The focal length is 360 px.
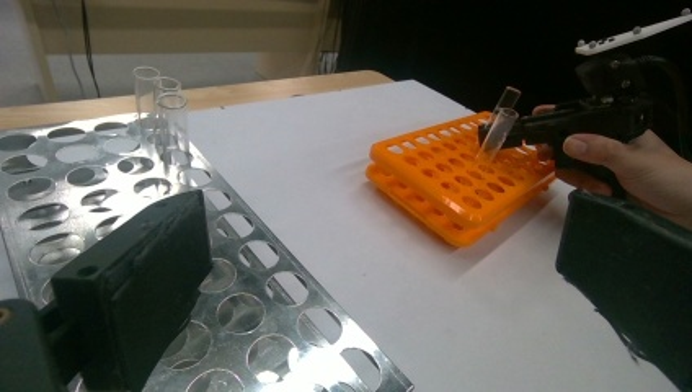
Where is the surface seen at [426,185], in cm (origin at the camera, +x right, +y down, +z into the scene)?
(6.9, -0.9, 30.4)

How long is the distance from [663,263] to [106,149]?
249 millimetres

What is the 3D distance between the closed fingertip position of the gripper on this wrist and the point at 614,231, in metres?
0.06

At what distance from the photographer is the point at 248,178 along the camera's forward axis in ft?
1.10

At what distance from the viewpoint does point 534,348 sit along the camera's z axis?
9.90 inches

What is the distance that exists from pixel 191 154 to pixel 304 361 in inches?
5.90

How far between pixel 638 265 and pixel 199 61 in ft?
8.40

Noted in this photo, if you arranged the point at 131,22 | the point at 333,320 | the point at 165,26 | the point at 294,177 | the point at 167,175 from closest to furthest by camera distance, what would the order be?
1. the point at 333,320
2. the point at 167,175
3. the point at 294,177
4. the point at 131,22
5. the point at 165,26

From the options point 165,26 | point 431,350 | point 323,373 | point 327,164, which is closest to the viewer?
point 323,373

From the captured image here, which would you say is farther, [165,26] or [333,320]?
[165,26]

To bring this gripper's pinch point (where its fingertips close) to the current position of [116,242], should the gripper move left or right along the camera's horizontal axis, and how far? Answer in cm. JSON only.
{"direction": "left", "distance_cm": 5.2}

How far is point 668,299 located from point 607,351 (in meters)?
0.26

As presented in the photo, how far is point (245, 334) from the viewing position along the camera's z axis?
13.8cm

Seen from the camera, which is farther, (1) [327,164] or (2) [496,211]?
(1) [327,164]

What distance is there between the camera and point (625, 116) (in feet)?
0.98

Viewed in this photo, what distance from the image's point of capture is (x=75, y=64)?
4.213 feet

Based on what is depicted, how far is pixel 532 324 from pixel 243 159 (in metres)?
0.29

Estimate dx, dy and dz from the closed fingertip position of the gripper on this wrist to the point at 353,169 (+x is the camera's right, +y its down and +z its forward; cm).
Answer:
(-0.1, -3.1, 27.7)

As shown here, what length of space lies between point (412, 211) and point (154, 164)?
0.21 metres

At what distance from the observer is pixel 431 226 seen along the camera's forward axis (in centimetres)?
31.2

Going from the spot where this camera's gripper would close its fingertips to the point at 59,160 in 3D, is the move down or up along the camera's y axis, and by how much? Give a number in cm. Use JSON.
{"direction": "up", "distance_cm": 2.1}

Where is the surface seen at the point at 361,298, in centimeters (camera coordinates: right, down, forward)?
(1.1, 7.3, 25.4)

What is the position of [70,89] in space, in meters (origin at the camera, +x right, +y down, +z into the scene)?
(-1.048, -0.408, 1.340)

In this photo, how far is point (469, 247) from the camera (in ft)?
1.07

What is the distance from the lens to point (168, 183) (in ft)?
0.64

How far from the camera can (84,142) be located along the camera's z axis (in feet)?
0.69

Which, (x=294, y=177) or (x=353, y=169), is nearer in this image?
(x=294, y=177)
